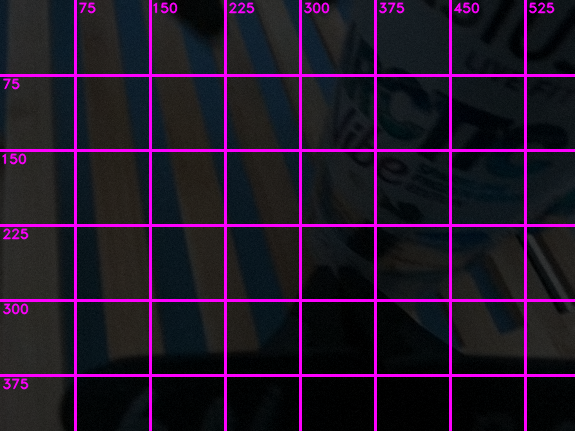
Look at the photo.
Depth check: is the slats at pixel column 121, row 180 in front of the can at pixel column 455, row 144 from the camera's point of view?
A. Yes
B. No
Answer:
B.
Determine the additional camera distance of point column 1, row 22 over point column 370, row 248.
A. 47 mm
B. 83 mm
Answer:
B.
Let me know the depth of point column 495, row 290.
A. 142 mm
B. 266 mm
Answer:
A.
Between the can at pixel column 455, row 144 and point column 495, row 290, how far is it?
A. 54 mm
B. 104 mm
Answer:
B.
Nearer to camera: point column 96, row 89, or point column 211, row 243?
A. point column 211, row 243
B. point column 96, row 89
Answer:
A.
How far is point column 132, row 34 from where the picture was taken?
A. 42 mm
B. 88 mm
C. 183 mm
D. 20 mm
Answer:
C.
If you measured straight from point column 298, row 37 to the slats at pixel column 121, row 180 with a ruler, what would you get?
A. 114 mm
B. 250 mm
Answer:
A.
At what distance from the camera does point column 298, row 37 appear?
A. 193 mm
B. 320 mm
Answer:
A.
